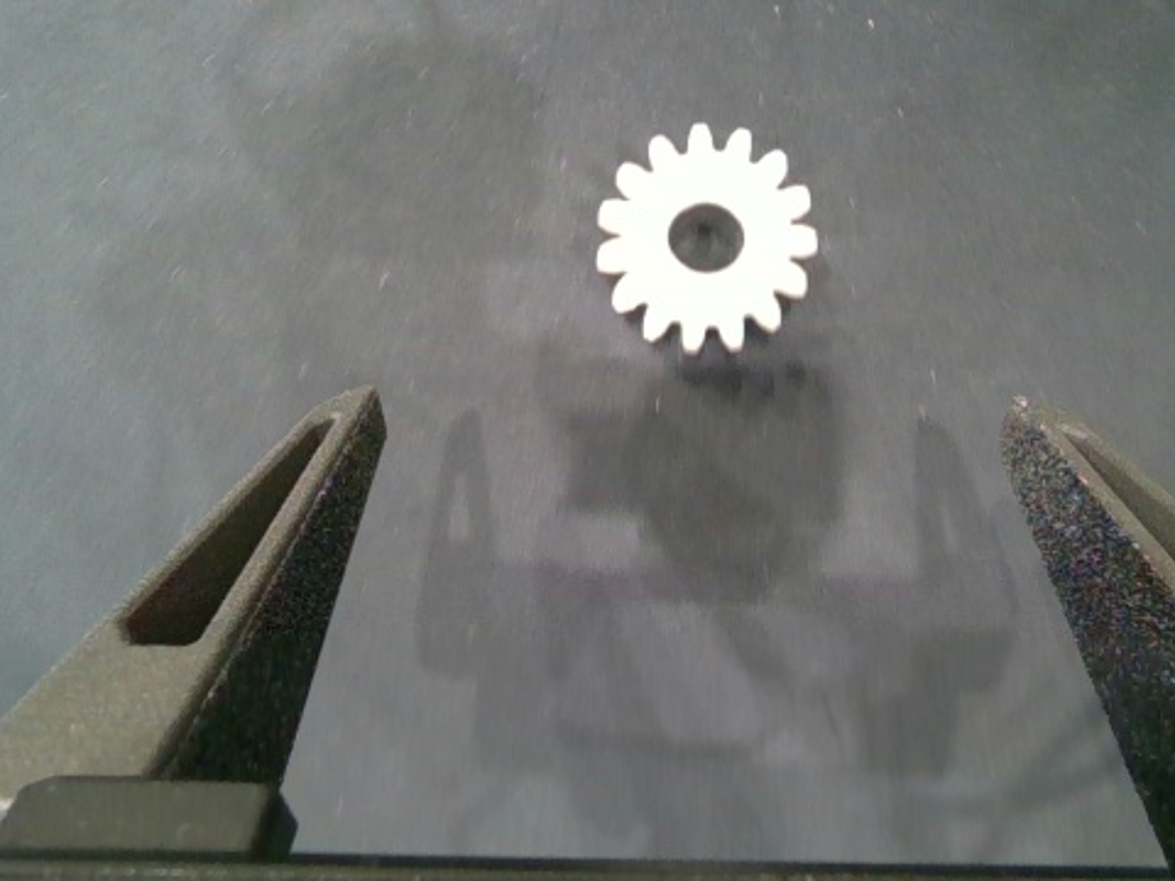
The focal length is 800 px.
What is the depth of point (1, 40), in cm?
17.9
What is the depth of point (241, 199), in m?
0.179
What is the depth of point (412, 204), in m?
0.178
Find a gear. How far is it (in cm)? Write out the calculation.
Pixel: (706, 248)
Edge pixels: (707, 126), (707, 336)
Apparent size = 336 − 126 = 210 px
Actual size ≈ 4.1 cm
Distance = focal length × actual size ÷ apparent size = 800 × 4.1 ÷ 210 = 15.6 cm
